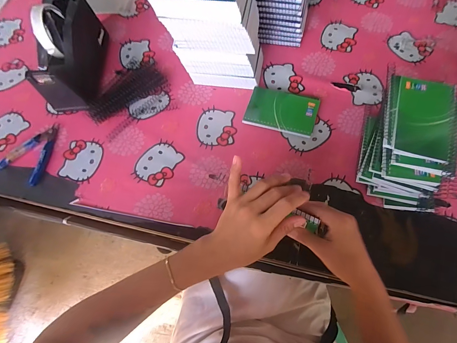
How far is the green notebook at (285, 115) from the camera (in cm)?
49.9
